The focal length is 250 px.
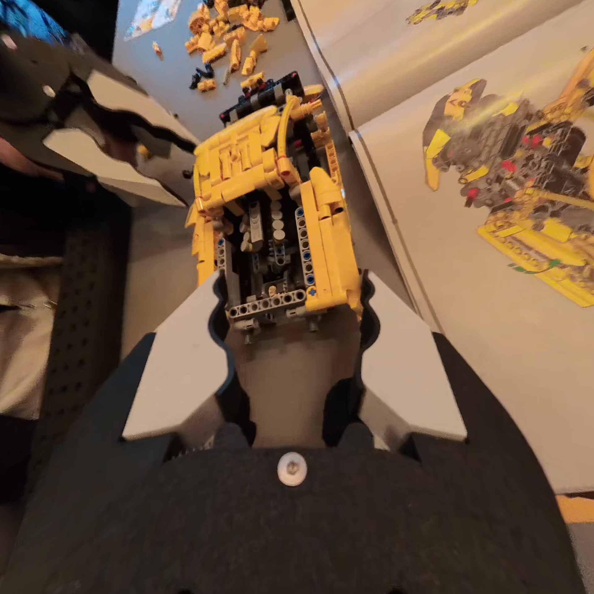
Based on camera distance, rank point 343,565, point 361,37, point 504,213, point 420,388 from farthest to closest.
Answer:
point 361,37, point 504,213, point 420,388, point 343,565

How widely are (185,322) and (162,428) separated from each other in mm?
41

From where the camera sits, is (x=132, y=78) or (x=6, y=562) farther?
(x=132, y=78)

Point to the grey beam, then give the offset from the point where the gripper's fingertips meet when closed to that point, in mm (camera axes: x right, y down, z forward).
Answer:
[266,303], offset (-19, 20, 7)

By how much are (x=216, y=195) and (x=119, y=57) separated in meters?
0.54

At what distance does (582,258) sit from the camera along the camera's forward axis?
134 mm

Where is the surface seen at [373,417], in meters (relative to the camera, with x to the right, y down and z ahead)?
(0.021, 0.033, 0.069)

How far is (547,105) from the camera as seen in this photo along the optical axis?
0.454ft

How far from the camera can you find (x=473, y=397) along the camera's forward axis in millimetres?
67

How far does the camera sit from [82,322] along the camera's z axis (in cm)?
26.6

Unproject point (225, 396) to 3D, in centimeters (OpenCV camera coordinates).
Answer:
(-2.0, 2.8, 7.0)

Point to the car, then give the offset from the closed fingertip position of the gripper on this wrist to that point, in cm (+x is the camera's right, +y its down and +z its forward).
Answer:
[244, 161], offset (-3.3, -7.4, 1.0)

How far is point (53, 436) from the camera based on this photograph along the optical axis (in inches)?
9.48

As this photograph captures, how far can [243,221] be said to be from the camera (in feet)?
0.60

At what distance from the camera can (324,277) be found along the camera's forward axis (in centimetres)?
14.1

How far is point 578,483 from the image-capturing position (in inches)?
4.57

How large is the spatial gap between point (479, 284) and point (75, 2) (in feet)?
4.15

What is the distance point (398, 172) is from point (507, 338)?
0.392 feet

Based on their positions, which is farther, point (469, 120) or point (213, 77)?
point (213, 77)
